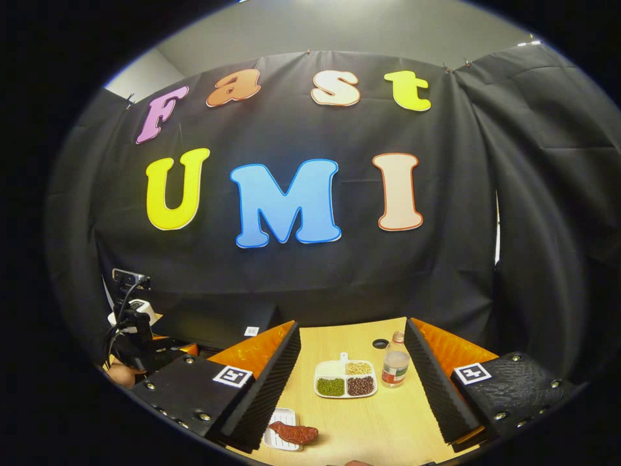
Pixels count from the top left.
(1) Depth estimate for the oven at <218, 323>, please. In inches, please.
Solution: I'd say 17.3 in.
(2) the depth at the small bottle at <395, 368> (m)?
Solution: Estimated at 0.313 m.
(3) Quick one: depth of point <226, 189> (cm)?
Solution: Estimated at 61.1 cm.
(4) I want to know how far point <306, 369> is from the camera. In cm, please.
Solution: 46.0 cm, roughly.
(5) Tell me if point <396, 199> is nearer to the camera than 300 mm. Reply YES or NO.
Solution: NO.
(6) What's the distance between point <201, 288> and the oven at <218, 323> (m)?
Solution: The distance is about 0.269 m.
